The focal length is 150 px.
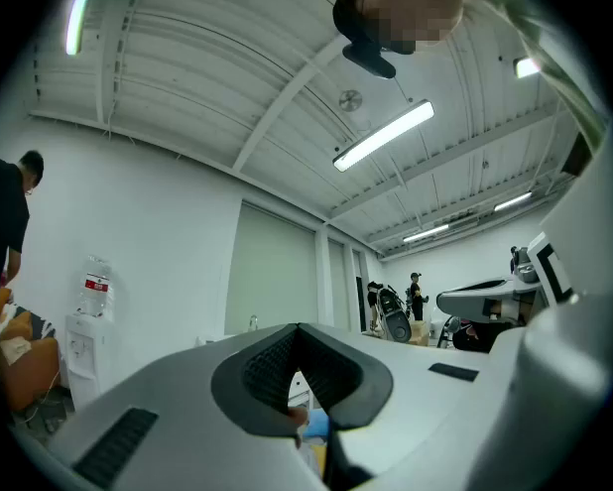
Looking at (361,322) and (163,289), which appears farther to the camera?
(361,322)

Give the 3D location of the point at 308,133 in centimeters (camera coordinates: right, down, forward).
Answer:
(3.8, -123.9, 144.1)

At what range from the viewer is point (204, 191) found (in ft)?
4.818

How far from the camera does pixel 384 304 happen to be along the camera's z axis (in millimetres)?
1990

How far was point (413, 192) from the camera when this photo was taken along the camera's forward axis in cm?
237.3

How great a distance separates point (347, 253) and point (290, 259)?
5.666 ft

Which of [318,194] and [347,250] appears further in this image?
[347,250]

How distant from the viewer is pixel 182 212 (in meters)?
1.236

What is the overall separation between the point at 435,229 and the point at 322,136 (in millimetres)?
3482

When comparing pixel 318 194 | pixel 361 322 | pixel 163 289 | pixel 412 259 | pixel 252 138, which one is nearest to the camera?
pixel 163 289

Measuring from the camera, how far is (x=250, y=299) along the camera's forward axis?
1649 millimetres

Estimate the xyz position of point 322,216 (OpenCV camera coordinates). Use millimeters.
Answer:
(299, -526, 2704)

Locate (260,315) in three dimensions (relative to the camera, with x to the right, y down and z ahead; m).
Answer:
(-0.556, 0.859, 1.669)

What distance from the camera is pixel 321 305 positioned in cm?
240.2

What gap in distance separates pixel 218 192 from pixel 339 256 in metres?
2.709

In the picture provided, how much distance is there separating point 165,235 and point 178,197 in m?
0.438

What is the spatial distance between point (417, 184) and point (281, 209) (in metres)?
2.358

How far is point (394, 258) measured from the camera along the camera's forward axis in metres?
4.621

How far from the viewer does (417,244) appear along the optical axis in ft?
13.599

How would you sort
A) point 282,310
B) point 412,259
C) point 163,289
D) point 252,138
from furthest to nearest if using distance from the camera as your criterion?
point 412,259, point 282,310, point 252,138, point 163,289

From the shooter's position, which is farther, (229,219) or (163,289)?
(229,219)

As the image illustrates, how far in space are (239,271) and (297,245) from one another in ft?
3.586

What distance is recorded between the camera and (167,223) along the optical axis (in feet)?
3.622
